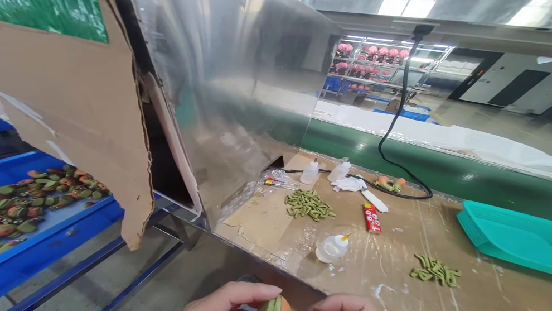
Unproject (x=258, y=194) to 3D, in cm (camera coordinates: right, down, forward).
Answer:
(-4.1, 12.2, 40.5)

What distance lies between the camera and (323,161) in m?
0.569

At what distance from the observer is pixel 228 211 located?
0.321m

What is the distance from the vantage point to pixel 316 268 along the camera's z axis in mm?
282

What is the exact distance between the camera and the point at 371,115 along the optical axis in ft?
3.666

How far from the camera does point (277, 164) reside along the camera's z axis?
49.3 cm

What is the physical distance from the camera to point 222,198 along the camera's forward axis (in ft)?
0.908

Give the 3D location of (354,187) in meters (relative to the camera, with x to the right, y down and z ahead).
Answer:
(0.208, 0.111, 0.459)

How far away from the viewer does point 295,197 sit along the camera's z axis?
40.1 centimetres

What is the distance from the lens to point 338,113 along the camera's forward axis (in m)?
1.047

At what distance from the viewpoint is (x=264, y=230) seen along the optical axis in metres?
0.328

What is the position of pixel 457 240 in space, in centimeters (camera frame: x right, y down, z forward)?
(40.1, 24.9, 37.5)

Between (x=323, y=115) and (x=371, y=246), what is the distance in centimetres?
81.5
